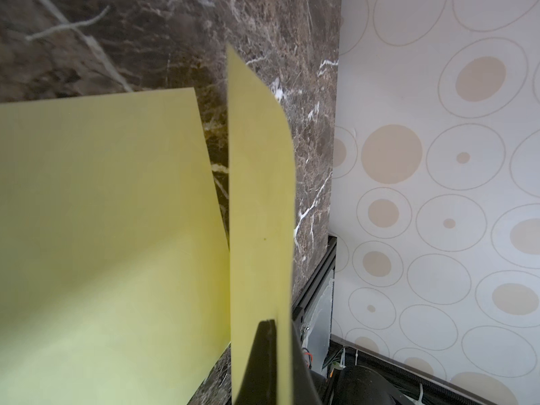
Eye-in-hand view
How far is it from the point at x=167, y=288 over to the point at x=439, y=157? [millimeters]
~460 millimeters

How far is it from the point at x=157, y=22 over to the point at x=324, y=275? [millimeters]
~459 millimeters

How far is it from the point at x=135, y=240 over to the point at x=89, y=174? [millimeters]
~38 millimeters

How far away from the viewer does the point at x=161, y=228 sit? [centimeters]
~13 centimeters

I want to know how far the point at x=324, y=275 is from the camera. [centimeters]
~48 centimeters

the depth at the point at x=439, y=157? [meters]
~0.39 meters

